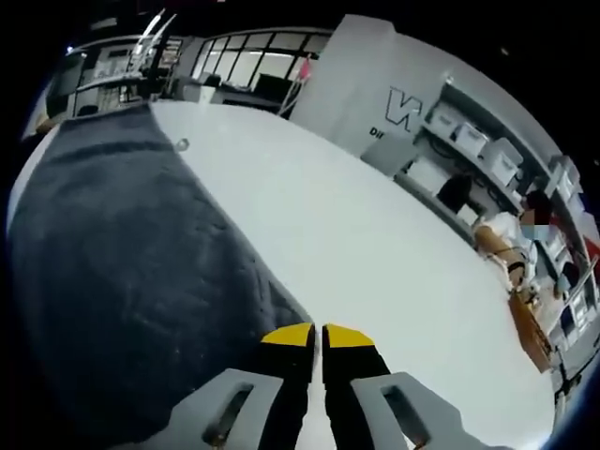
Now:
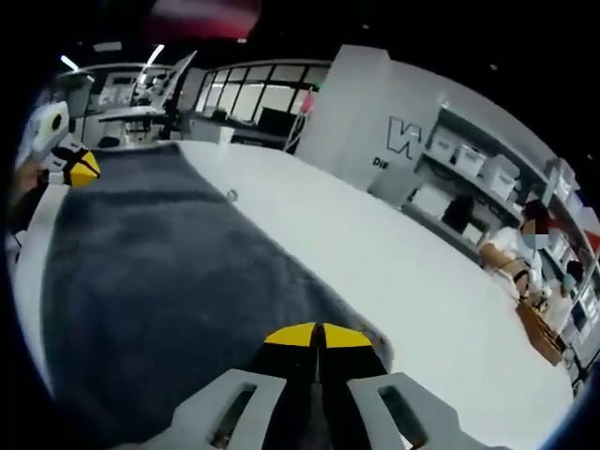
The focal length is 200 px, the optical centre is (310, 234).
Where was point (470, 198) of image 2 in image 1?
[468, 178]
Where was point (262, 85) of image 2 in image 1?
[260, 53]
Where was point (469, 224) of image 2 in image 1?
[465, 205]
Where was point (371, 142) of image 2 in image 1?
[370, 112]
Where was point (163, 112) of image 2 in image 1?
[139, 74]
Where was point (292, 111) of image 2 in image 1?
[290, 77]
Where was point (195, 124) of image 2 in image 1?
[188, 90]
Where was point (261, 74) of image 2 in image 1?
[260, 42]
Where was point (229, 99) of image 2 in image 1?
[226, 66]
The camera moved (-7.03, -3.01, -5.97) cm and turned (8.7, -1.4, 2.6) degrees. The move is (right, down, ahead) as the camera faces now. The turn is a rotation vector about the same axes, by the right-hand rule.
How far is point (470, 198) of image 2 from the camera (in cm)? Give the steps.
In image 1: (468, 178)
Lens distortion: too large to triangulate
Estimated depth ≈ 168.8 cm
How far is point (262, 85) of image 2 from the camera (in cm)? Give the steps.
In image 1: (260, 53)
Lens distortion: too large to triangulate
Estimated depth ≈ 371.8 cm
